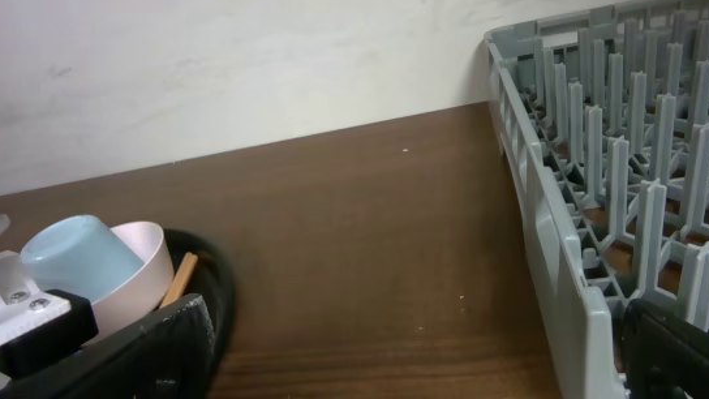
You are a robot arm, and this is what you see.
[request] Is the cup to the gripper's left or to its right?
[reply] Left.
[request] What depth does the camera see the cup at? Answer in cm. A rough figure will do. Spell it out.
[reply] Thirty-two centimetres.
